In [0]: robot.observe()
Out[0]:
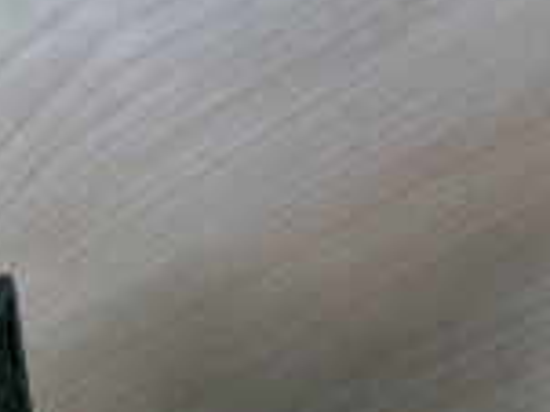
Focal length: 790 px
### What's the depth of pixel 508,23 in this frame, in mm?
About 106 mm from the camera.

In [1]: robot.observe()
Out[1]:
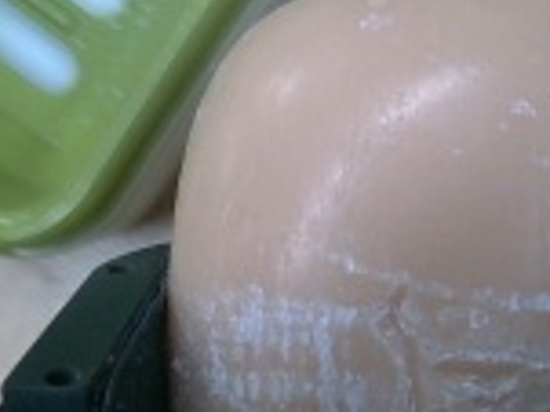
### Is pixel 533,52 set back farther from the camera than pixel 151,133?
No

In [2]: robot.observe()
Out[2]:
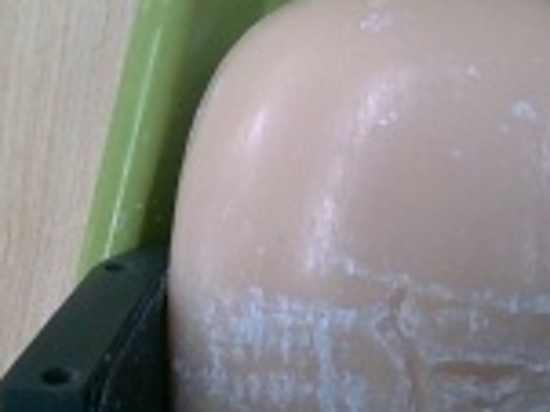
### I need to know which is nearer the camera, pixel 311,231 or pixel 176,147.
I'd say pixel 311,231.

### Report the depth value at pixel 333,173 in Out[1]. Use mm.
66 mm, roughly.

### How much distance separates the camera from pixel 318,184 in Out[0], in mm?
Roughly 113 mm from the viewpoint.

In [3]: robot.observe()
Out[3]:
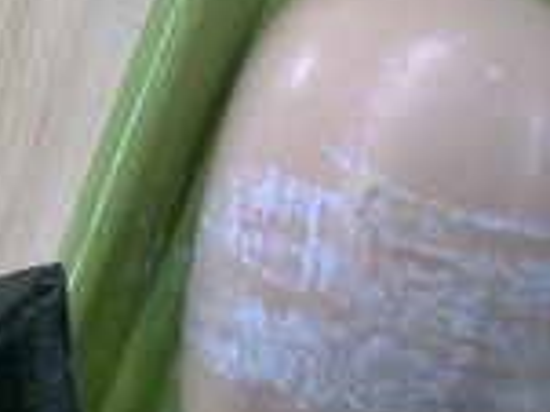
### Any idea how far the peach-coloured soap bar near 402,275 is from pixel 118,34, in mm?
It's about 73 mm.

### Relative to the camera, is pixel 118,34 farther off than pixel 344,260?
Yes

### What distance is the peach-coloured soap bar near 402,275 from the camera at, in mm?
It's about 101 mm away.

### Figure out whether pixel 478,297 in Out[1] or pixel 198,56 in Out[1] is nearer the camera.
That's pixel 478,297 in Out[1].

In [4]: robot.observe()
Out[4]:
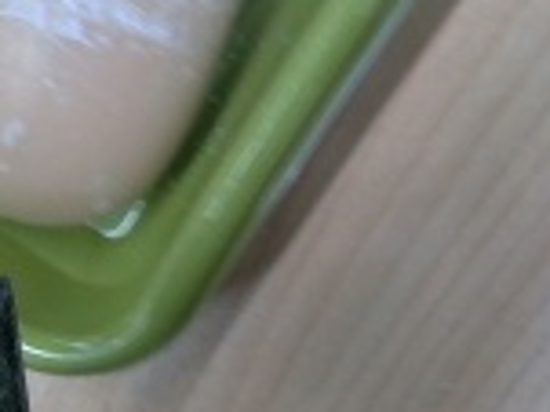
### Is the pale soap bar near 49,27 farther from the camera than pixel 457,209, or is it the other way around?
Pixel 457,209, by depth.

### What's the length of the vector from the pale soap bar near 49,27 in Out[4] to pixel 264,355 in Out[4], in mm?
They're about 74 mm apart.

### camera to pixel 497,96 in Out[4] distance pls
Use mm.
Roughly 143 mm from the viewpoint.

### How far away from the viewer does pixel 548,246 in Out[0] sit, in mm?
109 mm or so.

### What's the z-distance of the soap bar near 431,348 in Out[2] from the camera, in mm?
66 mm.

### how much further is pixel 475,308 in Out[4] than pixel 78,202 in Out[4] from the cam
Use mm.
About 25 mm.

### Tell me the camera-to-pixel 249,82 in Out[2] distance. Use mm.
Around 73 mm.

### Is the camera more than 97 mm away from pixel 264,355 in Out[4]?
Yes

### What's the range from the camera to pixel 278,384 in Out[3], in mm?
I'd say 106 mm.

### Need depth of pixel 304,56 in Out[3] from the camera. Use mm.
Depth: 105 mm.

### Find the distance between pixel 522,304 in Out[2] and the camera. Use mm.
Somewhere near 65 mm.

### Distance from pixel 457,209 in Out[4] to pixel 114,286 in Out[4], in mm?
Around 64 mm, point to point.

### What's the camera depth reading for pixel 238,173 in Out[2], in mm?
Its depth is about 70 mm.

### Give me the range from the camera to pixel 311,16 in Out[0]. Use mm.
Looks like 110 mm.

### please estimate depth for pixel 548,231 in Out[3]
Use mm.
That's 99 mm.

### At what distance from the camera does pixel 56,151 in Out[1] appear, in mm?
Close to 153 mm.

